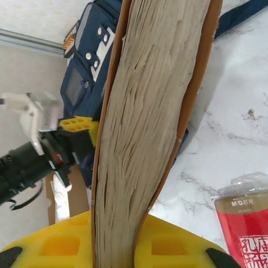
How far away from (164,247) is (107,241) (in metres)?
0.019

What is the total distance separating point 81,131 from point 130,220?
27.1cm

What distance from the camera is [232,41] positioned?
29.9cm

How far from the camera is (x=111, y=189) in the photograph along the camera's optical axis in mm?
65

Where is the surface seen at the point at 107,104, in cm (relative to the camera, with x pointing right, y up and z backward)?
(-0.7, 0.8, -6.3)

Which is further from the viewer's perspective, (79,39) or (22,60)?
(22,60)

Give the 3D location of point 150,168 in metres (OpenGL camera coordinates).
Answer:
(0.004, -0.010, -0.064)

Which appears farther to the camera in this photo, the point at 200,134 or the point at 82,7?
the point at 82,7

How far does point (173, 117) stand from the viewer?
0.205ft

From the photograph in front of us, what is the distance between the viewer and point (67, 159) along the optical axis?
0.307 m

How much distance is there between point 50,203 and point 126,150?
0.853 metres

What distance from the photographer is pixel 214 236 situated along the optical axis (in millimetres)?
306

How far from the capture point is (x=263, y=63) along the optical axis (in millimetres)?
268

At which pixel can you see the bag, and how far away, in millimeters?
(85, 70), 527 millimeters

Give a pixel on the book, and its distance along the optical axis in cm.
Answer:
[154, 99], 6.2 cm

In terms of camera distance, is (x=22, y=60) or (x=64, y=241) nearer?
(x=64, y=241)

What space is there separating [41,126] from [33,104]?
0.030 metres

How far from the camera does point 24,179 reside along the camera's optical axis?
0.293 metres

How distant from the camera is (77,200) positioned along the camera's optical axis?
602 mm
